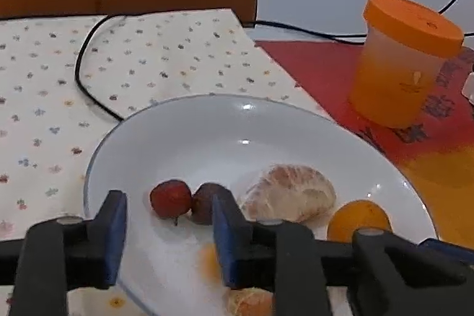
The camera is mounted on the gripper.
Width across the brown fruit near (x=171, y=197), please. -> 2.3 cm
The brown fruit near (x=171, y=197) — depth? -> 25.3 cm
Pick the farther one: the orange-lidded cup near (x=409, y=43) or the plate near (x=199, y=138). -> the orange-lidded cup
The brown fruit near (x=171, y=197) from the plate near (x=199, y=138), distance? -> 6.4 cm
